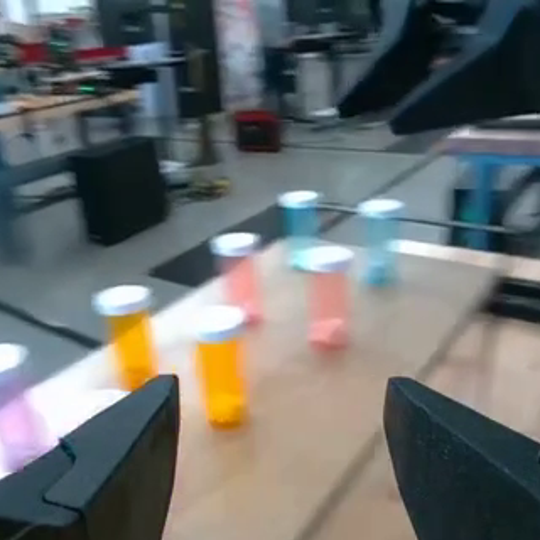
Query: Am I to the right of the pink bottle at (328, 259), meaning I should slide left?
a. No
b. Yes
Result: a
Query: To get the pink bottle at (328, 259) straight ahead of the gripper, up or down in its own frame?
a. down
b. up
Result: a
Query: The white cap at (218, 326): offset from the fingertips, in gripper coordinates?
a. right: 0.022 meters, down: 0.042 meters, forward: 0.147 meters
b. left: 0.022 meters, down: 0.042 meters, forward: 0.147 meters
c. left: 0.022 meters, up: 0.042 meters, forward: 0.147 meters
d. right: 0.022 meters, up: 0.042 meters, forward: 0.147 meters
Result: b
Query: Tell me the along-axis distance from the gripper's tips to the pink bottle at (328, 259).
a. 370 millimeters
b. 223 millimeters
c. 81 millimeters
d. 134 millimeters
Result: b
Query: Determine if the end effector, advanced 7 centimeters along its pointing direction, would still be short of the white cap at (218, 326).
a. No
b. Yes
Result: b
